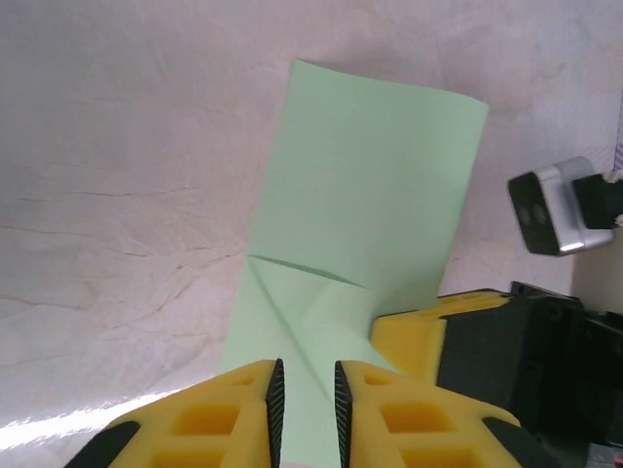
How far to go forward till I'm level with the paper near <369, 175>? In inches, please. ~5.5 inches
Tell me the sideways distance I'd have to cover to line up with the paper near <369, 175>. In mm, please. Right: 35 millimetres
